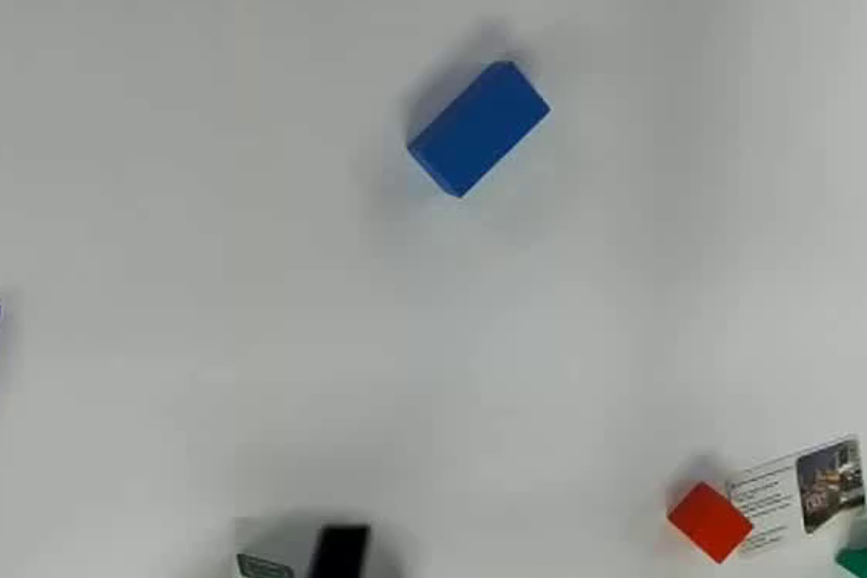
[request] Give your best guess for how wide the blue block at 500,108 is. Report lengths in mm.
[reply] 34
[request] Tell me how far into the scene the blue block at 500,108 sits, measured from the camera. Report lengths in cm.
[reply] 52.9
